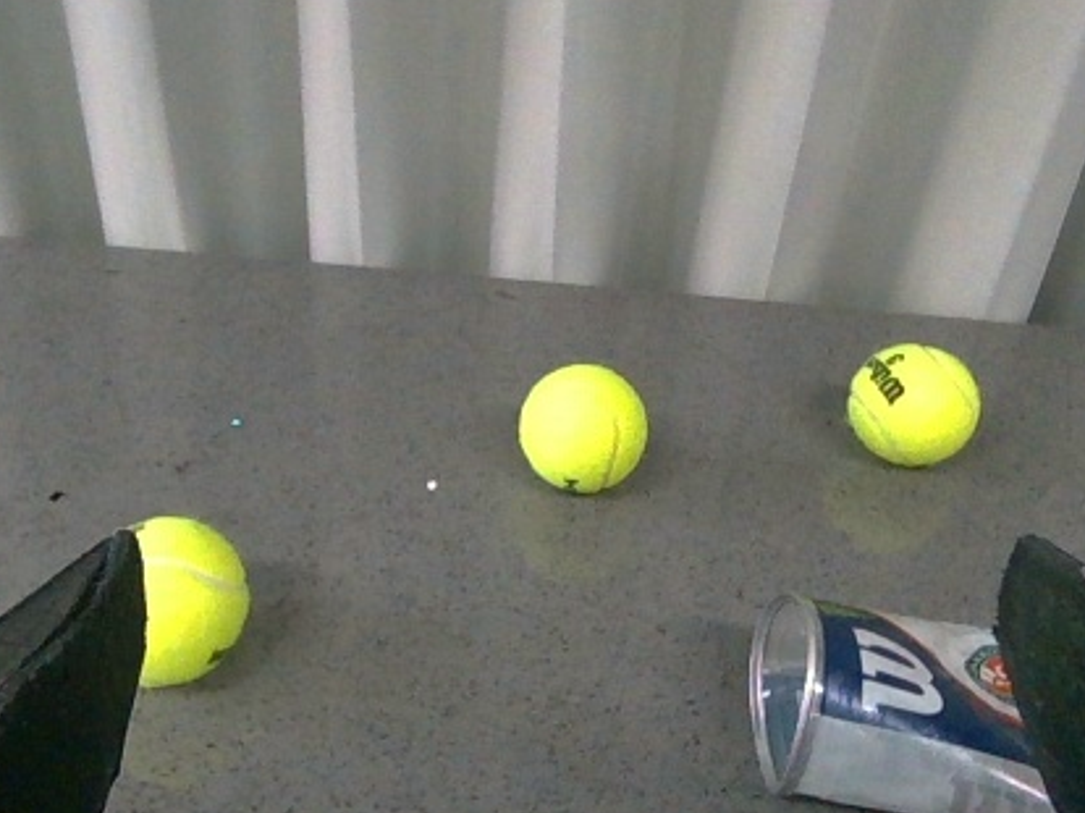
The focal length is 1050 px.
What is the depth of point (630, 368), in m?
0.67
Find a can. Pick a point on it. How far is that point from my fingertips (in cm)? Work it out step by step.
Where the fingertips would meet: pixel (559, 579), depth ≈ 10.2 cm
Can: pixel (884, 712), depth ≈ 35.9 cm
Ahead = object depth - fingertip depth = 35.9 - 10.2 = 25.7 cm
Right of the fingertips ≈ 13.5 cm
Down from the fingertips ≈ 10.0 cm
Straight-line distance = √(ahead² + right² + down²) = √(25.7² + 13.5² + 10.0²) = 30.7 cm
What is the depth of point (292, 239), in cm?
78.9
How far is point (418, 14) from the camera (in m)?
0.68
